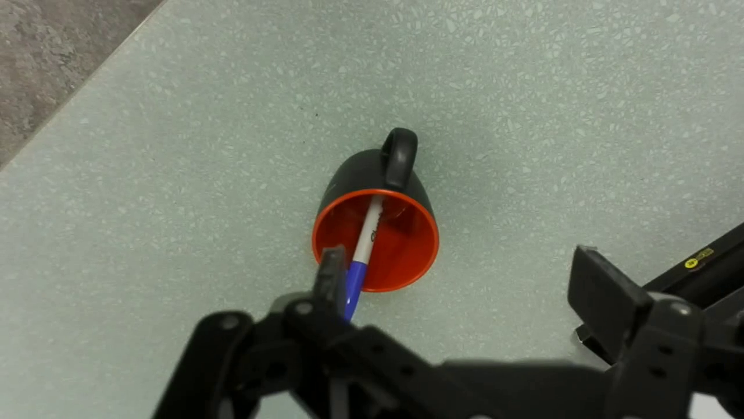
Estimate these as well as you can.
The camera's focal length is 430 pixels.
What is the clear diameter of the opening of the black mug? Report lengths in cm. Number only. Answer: 8.2
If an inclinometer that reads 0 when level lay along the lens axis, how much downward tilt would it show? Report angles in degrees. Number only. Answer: 59
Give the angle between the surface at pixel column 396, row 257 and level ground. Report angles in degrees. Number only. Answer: 83
